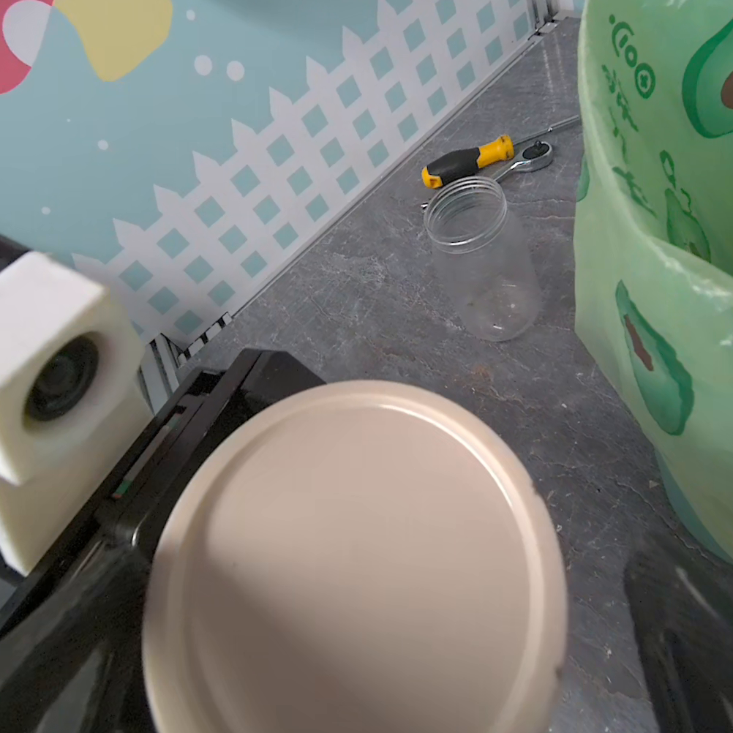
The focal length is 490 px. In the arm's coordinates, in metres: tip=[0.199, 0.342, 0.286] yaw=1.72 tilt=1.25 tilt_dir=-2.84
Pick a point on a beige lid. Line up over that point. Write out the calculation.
Beige lid: pixel (353, 628)
Where the gripper would land: (380, 590)
Offset right in the picture ≈ -0.006 m
Offset up in the picture ≈ -0.006 m
Picture right, in the arm's axes = (cos(yaw), sin(yaw)) = (cos(1.72), sin(1.72)) = (-0.149, 0.989)
Picture up, in the arm's axes = (-sin(yaw), cos(yaw)) = (-0.989, -0.149)
Move = offset right × picture right + offset up × picture up = -0.006 × (-0.149, 0.989) + (-0.006) × (-0.989, -0.149) = (0.007, -0.005) m
Target = tip + move = (0.199, 0.342) + (0.007, -0.005) = (0.206, 0.337) m
Distance to move = √(0.007² + (-0.005)²) = 0.009 m
Lined up already (within 0.02 m)? 0.009 < 0.02, so yes
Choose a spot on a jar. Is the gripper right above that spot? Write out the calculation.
Jar: pixel (485, 271)
Where the gripper would land: (380, 590)
Offset right in the picture ≈ 0.011 m
Offset up in the picture ≈ 0.247 m
Picture right, in the arm's axes = (cos(yaw), sin(yaw)) = (cos(1.72), sin(1.72)) = (-0.149, 0.989)
Picture up, in the arm's axes = (-sin(yaw), cos(yaw)) = (-0.989, -0.149)
Move = offset right × picture right + offset up × picture up = 0.011 × (-0.149, 0.989) + 0.247 × (-0.989, -0.149) = (-0.246, -0.026) m
Target = tip + move = (0.199, 0.342) + (-0.246, -0.026) = (-0.047, 0.316) m
Distance to move = √((-0.246)² + (-0.026)²) = 0.247 m
Lined up (within 0.02 m)? 0.247 ≥ 0.02, so no
